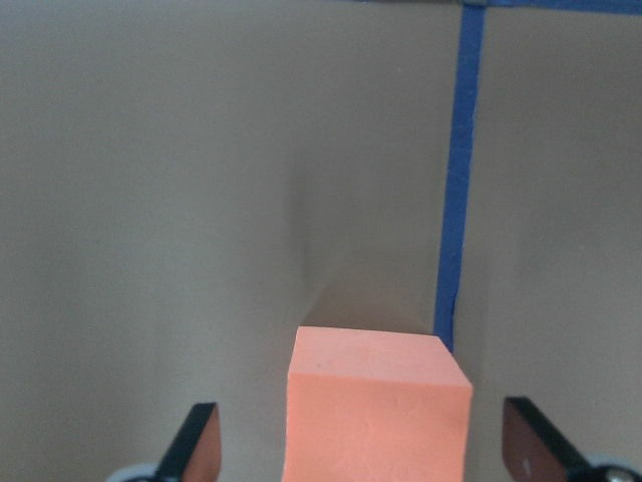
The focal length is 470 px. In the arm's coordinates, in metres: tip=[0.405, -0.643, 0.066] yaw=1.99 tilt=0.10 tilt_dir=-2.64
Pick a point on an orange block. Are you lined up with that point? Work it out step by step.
Orange block: pixel (379, 399)
Spot straight below the gripper: (357, 410)
Offset right in the picture ~ 0.007 m
Offset up in the picture ~ 0.007 m
Picture right, in the arm's axes = (cos(yaw), sin(yaw)) = (cos(1.99), sin(1.99)) = (-0.407, 0.913)
Picture up, in the arm's axes = (-sin(yaw), cos(yaw)) = (-0.913, -0.407)
Move = offset right * picture right + offset up * picture up = 0.007 * (-0.407, 0.913) + 0.007 * (-0.913, -0.407) = (-0.009, 0.004) m
New position = tip + move = (0.405, -0.643) + (-0.009, 0.004) = (0.396, -0.639) m
Distance to move = sqrt((-0.009)**2 + 0.004**2) = 0.010 m
Lined up (within 0.02 m)? 0.010 < 0.02, so yes
